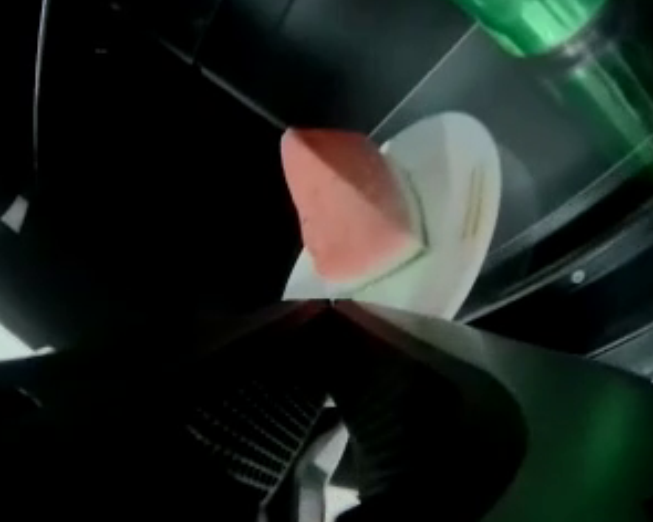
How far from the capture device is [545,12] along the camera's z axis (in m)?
0.083

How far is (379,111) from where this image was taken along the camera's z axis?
302 millimetres

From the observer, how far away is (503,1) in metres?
0.086

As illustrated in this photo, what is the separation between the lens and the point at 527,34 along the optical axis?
95mm

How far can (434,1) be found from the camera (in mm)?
204

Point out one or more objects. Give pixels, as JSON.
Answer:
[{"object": "wedge", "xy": [344, 200]}]

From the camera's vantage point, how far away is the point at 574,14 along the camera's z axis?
0.260 ft

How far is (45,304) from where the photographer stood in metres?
0.189
